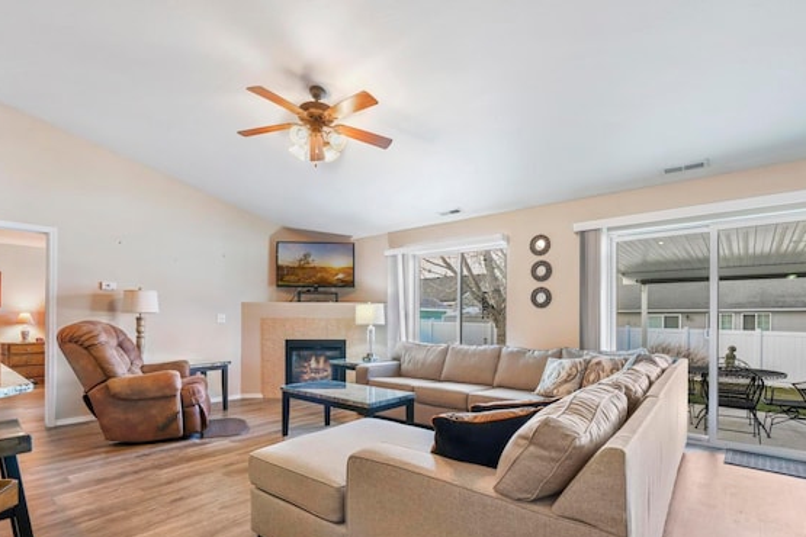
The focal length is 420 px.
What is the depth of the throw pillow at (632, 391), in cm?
191.1
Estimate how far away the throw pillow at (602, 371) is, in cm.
348.8
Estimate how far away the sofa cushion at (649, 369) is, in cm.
270.3
